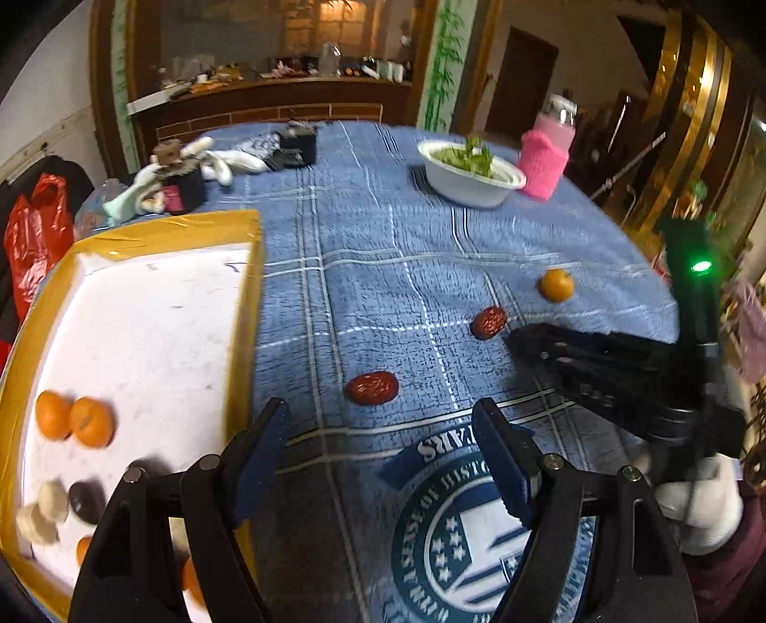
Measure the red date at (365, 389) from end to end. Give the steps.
True span: about 3.0 cm
Edges: (346, 394), (398, 383)
Apparent span = sqrt((398 - 346)^2 + (394 - 383)^2) = 53 px
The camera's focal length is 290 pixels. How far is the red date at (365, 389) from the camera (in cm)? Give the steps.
Distance = focal length * true span / apparent span = 290 * 3.0 / 53 = 16.4 cm
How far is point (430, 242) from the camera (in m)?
0.277
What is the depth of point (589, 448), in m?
0.157
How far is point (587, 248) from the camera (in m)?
0.337
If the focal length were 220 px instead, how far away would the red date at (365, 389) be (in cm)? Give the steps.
Distance = focal length * true span / apparent span = 220 * 3.0 / 53 = 12.5 cm
